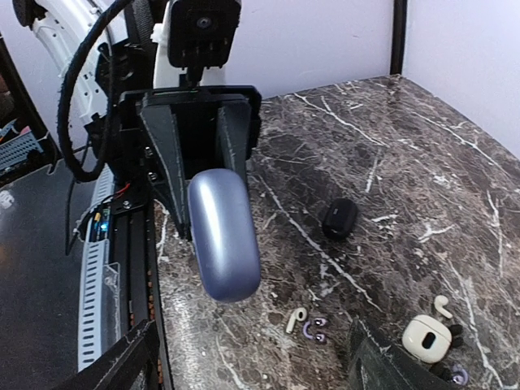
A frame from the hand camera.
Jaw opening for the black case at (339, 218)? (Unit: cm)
about 4.3 cm
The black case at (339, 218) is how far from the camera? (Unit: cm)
about 34.3 cm
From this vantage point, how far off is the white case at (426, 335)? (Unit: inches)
about 8.6 in
